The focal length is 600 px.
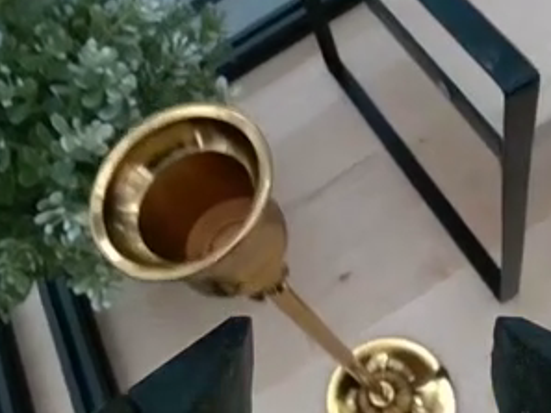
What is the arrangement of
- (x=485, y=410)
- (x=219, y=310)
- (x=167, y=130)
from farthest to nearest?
(x=219, y=310)
(x=485, y=410)
(x=167, y=130)

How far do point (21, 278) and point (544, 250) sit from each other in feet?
0.85

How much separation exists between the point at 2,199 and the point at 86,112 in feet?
0.16

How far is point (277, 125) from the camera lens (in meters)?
0.42

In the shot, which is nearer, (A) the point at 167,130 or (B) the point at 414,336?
(A) the point at 167,130

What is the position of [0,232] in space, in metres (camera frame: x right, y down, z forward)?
(-0.113, 0.011, 0.255)

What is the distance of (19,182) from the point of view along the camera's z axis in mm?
237

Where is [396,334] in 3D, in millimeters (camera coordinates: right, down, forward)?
(67, 71, 327)

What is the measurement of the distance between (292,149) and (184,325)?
0.13 meters

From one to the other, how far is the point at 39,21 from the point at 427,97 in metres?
0.24

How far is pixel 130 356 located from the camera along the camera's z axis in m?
0.38

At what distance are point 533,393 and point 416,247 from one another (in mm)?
264

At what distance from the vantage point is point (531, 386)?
0.09 m

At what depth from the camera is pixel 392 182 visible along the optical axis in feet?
1.21

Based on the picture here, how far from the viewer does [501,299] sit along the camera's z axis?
12.18 inches

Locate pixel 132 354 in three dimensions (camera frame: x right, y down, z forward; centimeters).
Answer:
(-8.9, 9.3, 37.9)

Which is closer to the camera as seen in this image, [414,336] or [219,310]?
[414,336]

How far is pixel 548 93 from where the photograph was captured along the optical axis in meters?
0.19

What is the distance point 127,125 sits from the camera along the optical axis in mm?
256

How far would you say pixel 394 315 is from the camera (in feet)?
1.09

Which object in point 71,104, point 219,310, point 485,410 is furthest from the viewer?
point 219,310

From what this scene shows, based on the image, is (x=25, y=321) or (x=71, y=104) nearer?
(x=71, y=104)

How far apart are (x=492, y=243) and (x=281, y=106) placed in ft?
0.57
